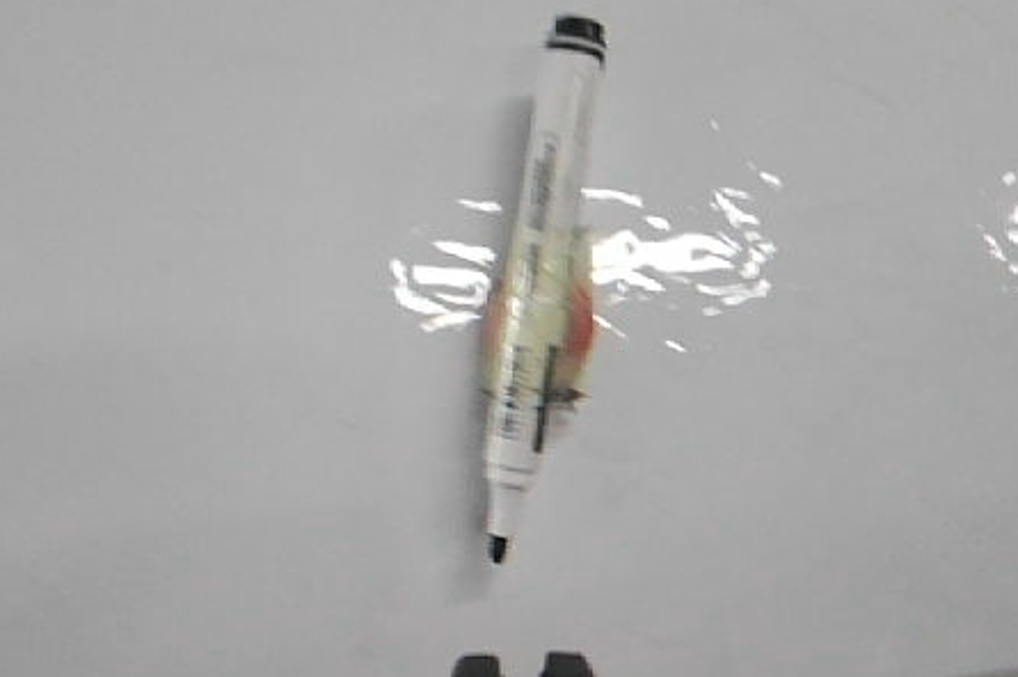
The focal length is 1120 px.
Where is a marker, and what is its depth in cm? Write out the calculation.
Position in the image: (536, 307)
Endpoints: (530, 487), (557, 19)
Apparent size = sqrt((557 - 530)**2 + (487 - 19)**2) = 469 px
Physical size ~ 11.6 cm
Depth = focal length * physical size / apparent size = 1120 * 11.6 / 469 = 27.7 cm
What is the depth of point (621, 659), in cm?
31.7
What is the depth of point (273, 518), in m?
0.300
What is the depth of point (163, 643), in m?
0.297
